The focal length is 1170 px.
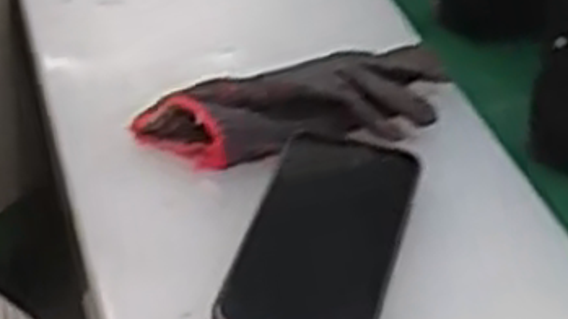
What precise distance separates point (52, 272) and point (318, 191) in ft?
1.708

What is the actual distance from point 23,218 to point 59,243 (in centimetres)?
4.1

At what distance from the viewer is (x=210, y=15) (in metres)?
0.802

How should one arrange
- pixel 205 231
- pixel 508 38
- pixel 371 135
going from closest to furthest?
pixel 205 231, pixel 371 135, pixel 508 38

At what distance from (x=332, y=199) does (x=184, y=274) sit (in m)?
0.088

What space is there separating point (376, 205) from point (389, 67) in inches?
5.71

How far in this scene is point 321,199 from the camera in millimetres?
610

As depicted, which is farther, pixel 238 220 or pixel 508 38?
pixel 508 38

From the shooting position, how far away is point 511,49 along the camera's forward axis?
801 mm

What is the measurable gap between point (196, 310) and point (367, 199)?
0.112 m

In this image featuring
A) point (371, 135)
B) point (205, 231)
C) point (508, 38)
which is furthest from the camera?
point (508, 38)

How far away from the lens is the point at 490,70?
802 mm

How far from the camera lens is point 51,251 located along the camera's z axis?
3.499 ft

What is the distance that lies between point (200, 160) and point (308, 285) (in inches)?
4.83

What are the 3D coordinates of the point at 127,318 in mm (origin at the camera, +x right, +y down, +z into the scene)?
(-75, 77, 562)

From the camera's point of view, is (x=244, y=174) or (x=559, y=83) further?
(x=559, y=83)

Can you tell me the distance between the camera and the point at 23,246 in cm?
105.7

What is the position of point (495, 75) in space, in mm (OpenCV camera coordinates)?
(141, -56, 801)

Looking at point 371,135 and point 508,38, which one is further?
point 508,38

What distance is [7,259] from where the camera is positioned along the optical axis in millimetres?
1067

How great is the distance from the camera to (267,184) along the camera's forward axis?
0.633 metres

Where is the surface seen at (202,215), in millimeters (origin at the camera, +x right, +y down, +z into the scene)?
(-43, 29, 612)

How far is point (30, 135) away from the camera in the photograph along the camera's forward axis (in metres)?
0.993
